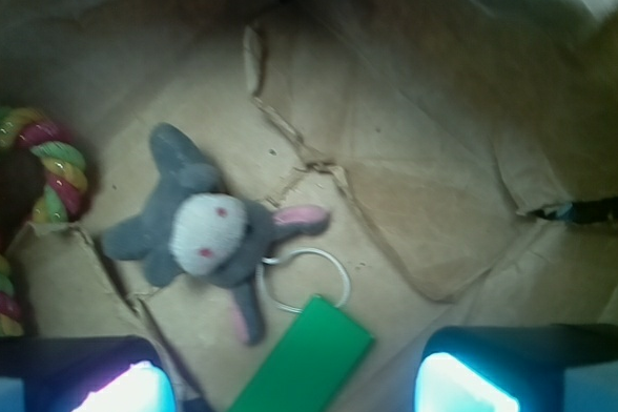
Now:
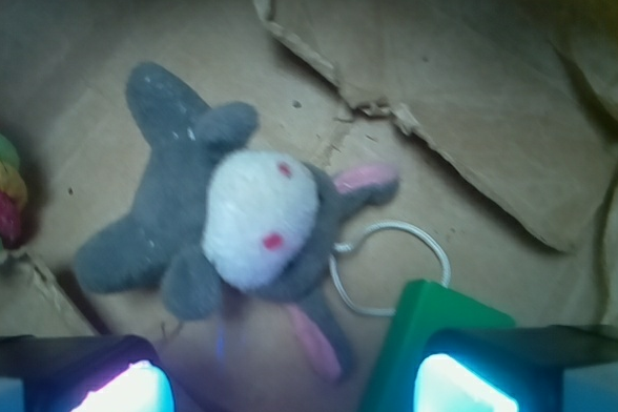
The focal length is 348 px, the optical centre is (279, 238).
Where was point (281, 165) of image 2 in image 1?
[219, 209]
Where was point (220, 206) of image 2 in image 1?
[179, 226]
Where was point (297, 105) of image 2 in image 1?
[273, 153]
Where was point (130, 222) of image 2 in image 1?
[138, 220]
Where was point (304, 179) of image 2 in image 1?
[234, 218]
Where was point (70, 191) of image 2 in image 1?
[114, 187]
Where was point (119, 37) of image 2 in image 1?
[160, 85]
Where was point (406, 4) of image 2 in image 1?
[372, 83]
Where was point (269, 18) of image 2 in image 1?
[254, 94]
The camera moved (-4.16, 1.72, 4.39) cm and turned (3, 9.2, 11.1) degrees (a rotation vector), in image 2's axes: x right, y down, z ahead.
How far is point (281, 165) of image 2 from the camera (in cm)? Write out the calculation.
In image 1: (219, 209)
Lens distortion: small
Without the rotation = (219, 209) rotated by (-3, -9.2, -11.1) degrees = (157, 244)
Disparity in x = 157 − 281 = -124 px
Pixels from centre = 157 − 279 = -122 px
Depth = (focal length × move right − pixels from centre × move ahead) ÷ disparity = (348 × (-4.16) − (-122) × 4.39) ÷ (-124) = (-1447.68 − (-535.58)) ÷ (-124) = -912.1 ÷ (-124) = 7.4 cm
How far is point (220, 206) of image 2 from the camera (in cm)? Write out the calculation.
In image 1: (179, 226)
Lens distortion: small
Without the rotation = (179, 226) rotated by (-3, -9.2, -11.1) degrees = (117, 270)
Disparity in x = 117 − 220 = -103 px
Pixels from centre = 117 − 279 = -162 px
Depth = (focal length × move right − pixels from centre × move ahead) ÷ disparity = (348 × (-4.16) − (-162) × 4.39) ÷ (-103) = (-1447.68 − (-711.18)) ÷ (-103) = -736.5 ÷ (-103) = 7.2 cm
